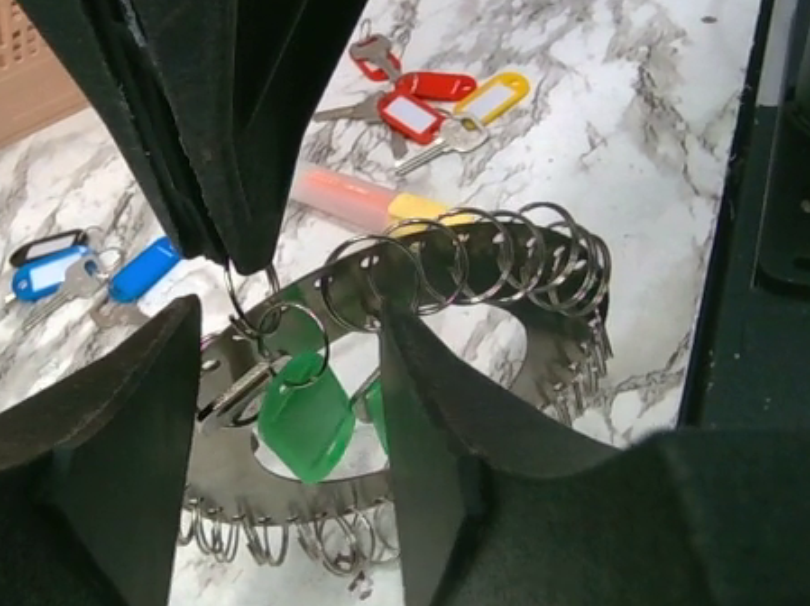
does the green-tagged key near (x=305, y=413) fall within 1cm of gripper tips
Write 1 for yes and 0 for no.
0

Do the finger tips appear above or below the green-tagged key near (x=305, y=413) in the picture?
above

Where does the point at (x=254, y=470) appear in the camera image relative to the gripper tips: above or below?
below

